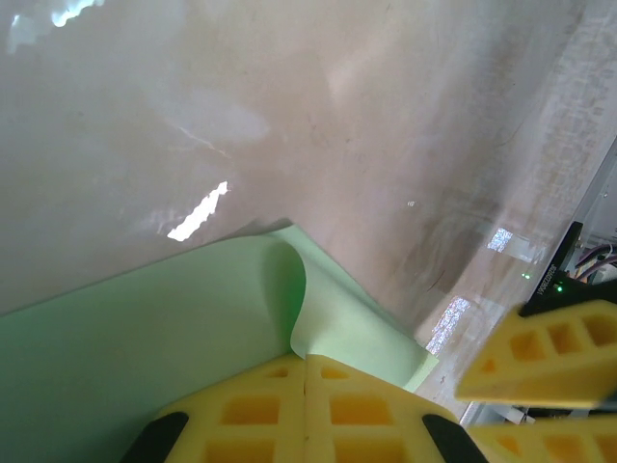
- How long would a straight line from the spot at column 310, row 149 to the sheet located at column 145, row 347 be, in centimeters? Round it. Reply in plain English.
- The distance from the spot at column 310, row 149 to the sheet located at column 145, row 347 is 4 cm.
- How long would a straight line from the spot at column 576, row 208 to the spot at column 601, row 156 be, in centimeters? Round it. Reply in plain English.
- The distance from the spot at column 576, row 208 to the spot at column 601, row 156 is 6 cm.
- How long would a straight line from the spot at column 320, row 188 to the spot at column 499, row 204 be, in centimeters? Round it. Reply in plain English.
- The distance from the spot at column 320, row 188 to the spot at column 499, row 204 is 14 cm.
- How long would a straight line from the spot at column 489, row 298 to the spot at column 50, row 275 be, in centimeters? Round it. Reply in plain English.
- The distance from the spot at column 489, row 298 to the spot at column 50, row 275 is 25 cm.
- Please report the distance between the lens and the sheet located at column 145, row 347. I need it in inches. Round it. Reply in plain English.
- In camera coordinates, the sheet located at column 145, row 347 has a depth of 2 in.
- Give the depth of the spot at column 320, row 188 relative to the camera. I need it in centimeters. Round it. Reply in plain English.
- The distance between the lens and the spot at column 320, row 188 is 8 cm.
